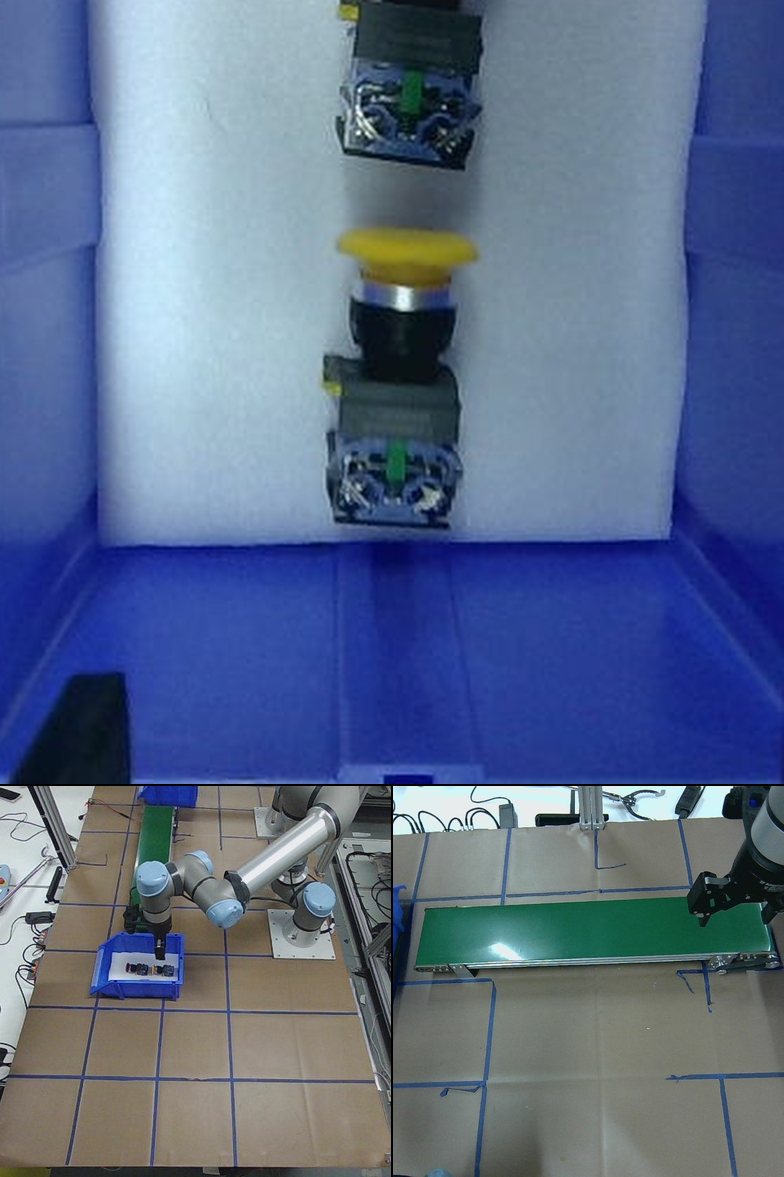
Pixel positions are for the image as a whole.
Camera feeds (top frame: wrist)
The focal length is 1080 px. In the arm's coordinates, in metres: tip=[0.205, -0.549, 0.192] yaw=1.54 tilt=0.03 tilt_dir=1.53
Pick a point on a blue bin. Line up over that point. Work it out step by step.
Blue bin: pixel (8, 207)
Spot straight below the gripper: (417, 467)
Gap right in the picture ≈ -0.090 m
Gap up in the picture ≈ 0.072 m
Picture right, in the arm's axes = (cos(yaw), sin(yaw)) = (cos(1.54), sin(1.54)) = (0.031, 1.000)
Picture up, in the arm's axes = (-sin(yaw), cos(yaw)) = (-1.000, 0.031)
Move = gap right · picture right + gap up · picture up = -0.090 · (0.031, 1.000) + 0.072 · (-1.000, 0.031) = (-0.075, -0.088) m
Target = tip + move = (0.205, -0.549) + (-0.075, -0.088) = (0.130, -0.637) m
Length of the move = √((-0.075)² + (-0.088)²) = 0.116 m
Lined up to begin with (within 0.02 m)? 0.116 ≥ 0.02, so no
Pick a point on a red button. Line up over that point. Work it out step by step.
Red button: pixel (421, 38)
Spot straight below the gripper: (417, 467)
Gap right in the picture ≈ 0.002 m
Gap up in the picture ≈ 0.112 m
Picture right, in the arm's axes = (cos(yaw), sin(yaw)) = (cos(1.54), sin(1.54)) = (0.031, 1.000)
Picture up, in the arm's axes = (-sin(yaw), cos(yaw)) = (-1.000, 0.031)
Move = gap right · picture right + gap up · picture up = 0.002 · (0.031, 1.000) + 0.112 · (-1.000, 0.031) = (-0.112, 0.005) m
Target = tip + move = (0.205, -0.549) + (-0.112, 0.005) = (0.093, -0.544) m
Length of the move = √((-0.112)² + 0.005²) = 0.112 m
Lined up to begin with (within 0.02 m)? 0.112 ≥ 0.02, so no
